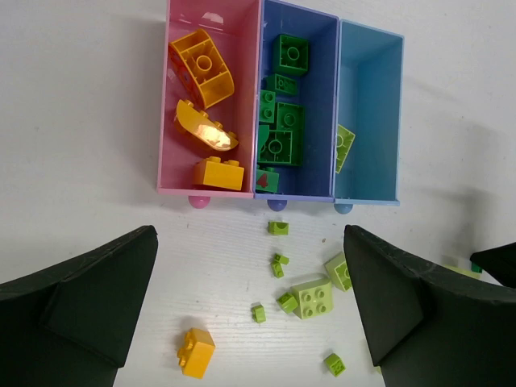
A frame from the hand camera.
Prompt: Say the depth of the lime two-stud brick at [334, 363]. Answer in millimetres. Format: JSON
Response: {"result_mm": 354}

